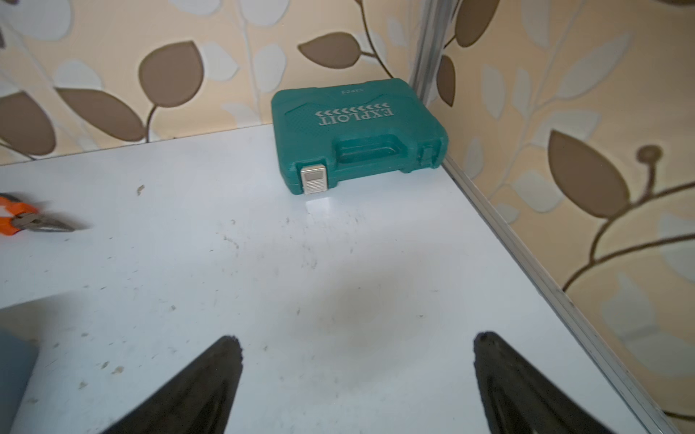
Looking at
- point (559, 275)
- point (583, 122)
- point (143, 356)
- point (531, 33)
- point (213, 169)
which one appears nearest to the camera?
point (143, 356)

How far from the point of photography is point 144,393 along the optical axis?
8.19 inches

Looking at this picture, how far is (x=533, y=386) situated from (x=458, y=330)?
198 mm

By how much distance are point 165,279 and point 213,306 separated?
6.8cm

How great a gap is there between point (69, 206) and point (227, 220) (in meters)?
0.219

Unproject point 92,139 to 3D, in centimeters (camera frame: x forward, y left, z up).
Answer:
(40.1, 43.0, 11.2)

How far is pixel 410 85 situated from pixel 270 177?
0.329 metres

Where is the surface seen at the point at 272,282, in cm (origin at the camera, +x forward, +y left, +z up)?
(27.3, 9.0, -7.3)

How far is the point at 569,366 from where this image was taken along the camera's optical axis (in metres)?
0.230

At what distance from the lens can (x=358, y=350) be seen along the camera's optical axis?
23.3cm

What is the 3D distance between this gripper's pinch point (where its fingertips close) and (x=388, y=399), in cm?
15.6

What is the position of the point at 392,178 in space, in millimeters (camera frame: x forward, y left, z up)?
(382, -63, 51)

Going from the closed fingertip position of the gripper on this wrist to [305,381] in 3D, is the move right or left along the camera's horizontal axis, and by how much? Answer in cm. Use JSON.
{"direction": "left", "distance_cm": 4.3}

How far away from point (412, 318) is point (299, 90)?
1.265 feet

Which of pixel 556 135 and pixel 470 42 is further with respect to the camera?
pixel 470 42

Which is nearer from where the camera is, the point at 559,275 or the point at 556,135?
the point at 556,135

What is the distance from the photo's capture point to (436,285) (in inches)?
10.84

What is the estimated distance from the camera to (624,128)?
227 millimetres

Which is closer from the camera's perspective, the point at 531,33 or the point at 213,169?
the point at 531,33

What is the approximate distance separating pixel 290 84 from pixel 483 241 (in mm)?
390

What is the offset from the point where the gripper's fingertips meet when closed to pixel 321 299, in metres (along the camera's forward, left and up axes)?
(0.167, 0.034, -0.037)

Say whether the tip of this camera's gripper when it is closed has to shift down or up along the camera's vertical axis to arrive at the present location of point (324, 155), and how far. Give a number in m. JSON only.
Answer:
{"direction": "up", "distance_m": 0.122}

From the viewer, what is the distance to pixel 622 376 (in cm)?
24.1

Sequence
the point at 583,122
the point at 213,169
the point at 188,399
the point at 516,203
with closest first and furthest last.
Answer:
1. the point at 188,399
2. the point at 583,122
3. the point at 516,203
4. the point at 213,169

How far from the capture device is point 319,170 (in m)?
0.319

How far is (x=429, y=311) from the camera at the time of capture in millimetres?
257

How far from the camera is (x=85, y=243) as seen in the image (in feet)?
0.969
